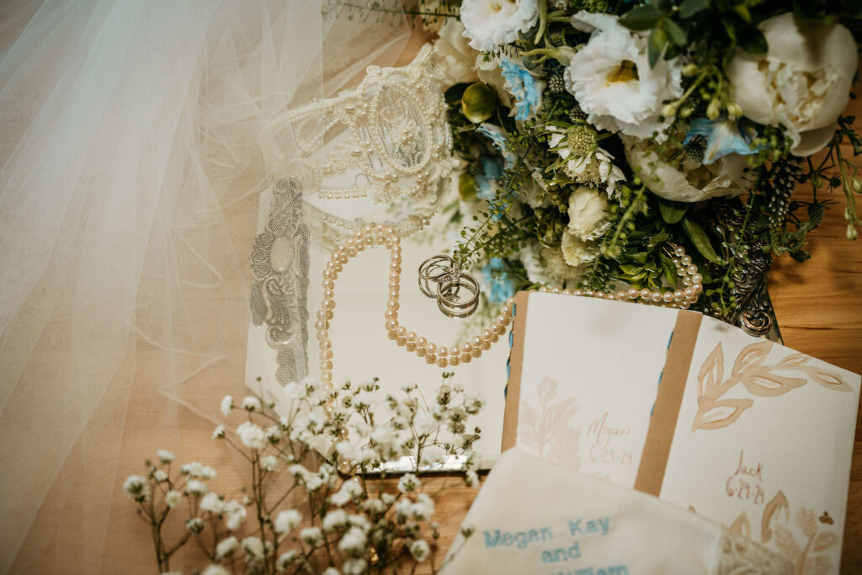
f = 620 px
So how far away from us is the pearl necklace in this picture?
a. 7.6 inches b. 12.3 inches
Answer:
b. 12.3 inches
